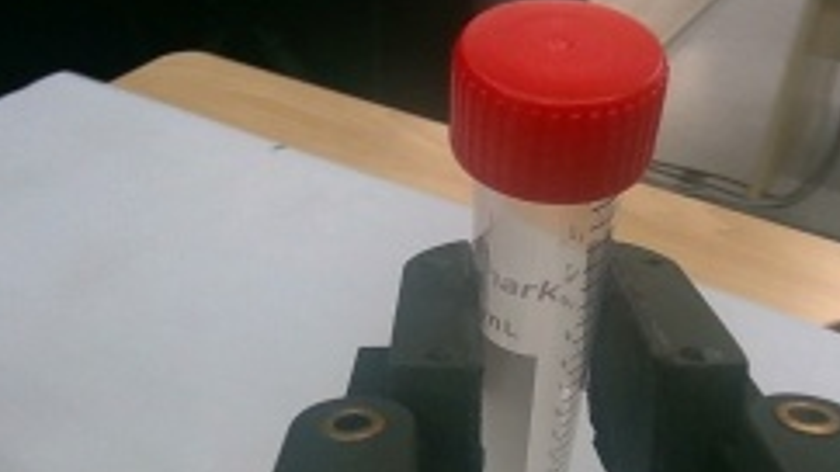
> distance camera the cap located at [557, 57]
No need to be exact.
Estimated at 3 inches.
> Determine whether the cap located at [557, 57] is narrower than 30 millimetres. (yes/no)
Yes
